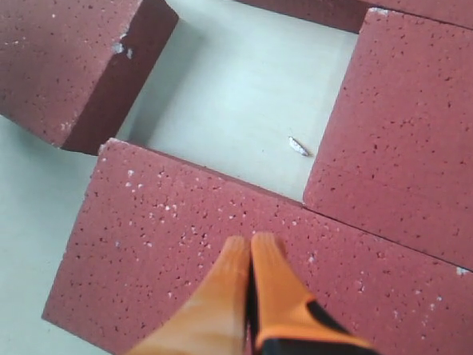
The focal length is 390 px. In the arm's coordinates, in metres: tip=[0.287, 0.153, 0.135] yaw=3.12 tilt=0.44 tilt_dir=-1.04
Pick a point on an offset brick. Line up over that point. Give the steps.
Offset brick: at (411, 169)
Where the gripper would land: (293, 221)
Error right in the image ≈ 0.060 m
Error up in the image ≈ 0.030 m
Image right, in the arm's axes = (cos(yaw), sin(yaw)) = (cos(3.12), sin(3.12)) = (-1.000, 0.022)
Image up, in the arm's axes = (-sin(yaw), cos(yaw)) = (-0.022, -1.000)
Move = error right × image right + error up × image up = 0.060 × (-1.000, 0.022) + 0.030 × (-0.022, -1.000) = (-0.061, -0.029) m
Target = tip + move = (0.287, 0.153) + (-0.061, -0.029) = (0.226, 0.124) m
Length of the move = √((-0.061)² + (-0.029)²) = 0.068 m
Lined up to begin with (within 0.02 m)? 0.068 ≥ 0.02, so no
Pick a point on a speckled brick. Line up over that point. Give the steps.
Speckled brick: at (82, 46)
Where the gripper would land: (293, 221)
Error right in the image ≈ -0.136 m
Error up in the image ≈ 0.104 m
Image right, in the arm's axes = (cos(yaw), sin(yaw)) = (cos(3.12), sin(3.12)) = (-1.000, 0.022)
Image up, in the arm's axes = (-sin(yaw), cos(yaw)) = (-0.022, -1.000)
Move = error right × image right + error up × image up = -0.136 × (-1.000, 0.022) + 0.104 × (-0.022, -1.000) = (0.134, -0.107) m
Target = tip + move = (0.287, 0.153) + (0.134, -0.107) = (0.421, 0.046) m
Length of the move = √(0.134² + (-0.107)²) = 0.171 m
Lined up to begin with (within 0.02 m)? 0.171 ≥ 0.02, so no
